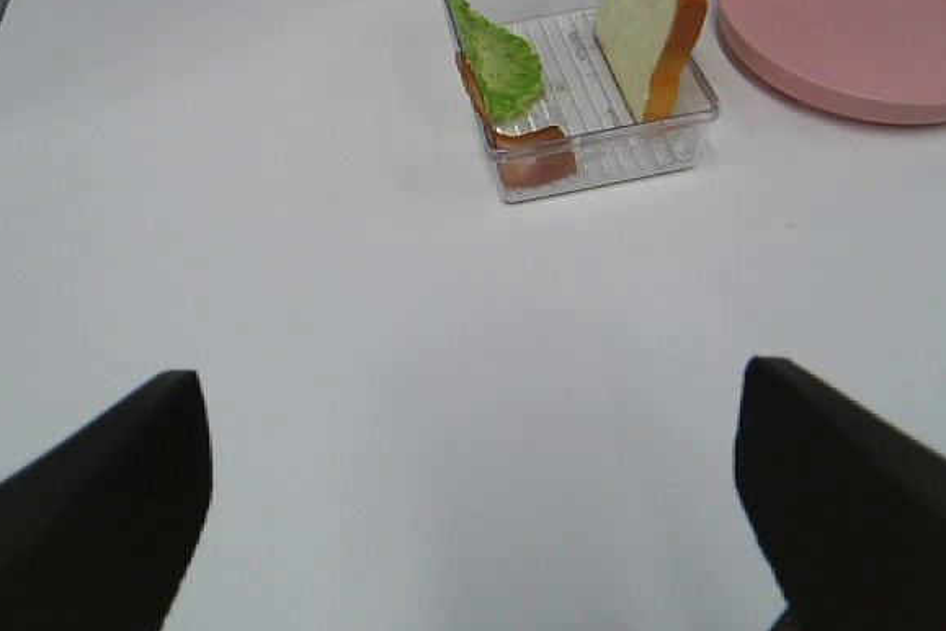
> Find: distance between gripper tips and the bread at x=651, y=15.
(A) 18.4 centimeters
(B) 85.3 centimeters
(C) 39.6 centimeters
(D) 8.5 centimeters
(C) 39.6 centimeters
